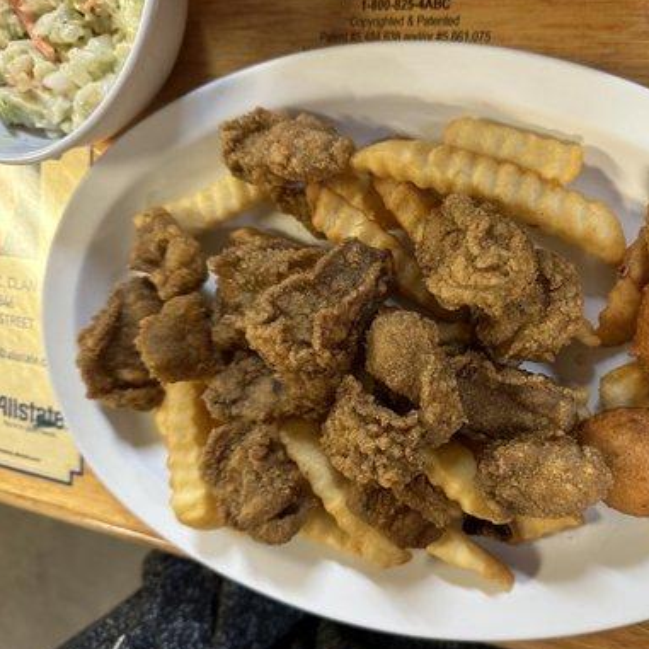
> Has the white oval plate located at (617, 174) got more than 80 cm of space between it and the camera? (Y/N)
N
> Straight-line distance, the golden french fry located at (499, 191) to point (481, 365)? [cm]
~6.2 cm
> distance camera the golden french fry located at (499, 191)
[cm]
~43.8 cm
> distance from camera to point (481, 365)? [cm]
~45.2 cm
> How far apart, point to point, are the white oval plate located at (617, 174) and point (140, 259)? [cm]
~18.8 cm
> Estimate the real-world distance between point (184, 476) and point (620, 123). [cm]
~21.0 cm
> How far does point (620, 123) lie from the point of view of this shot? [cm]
~44.8 cm
